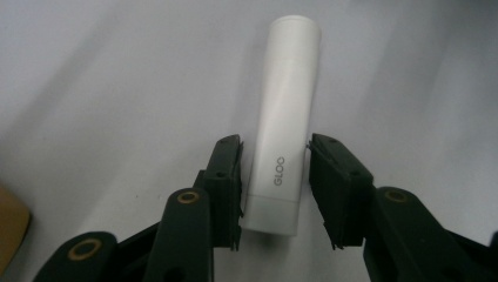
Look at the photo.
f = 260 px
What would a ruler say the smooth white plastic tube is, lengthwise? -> approx. 8.8 centimetres
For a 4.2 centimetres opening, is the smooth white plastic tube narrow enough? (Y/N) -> Y
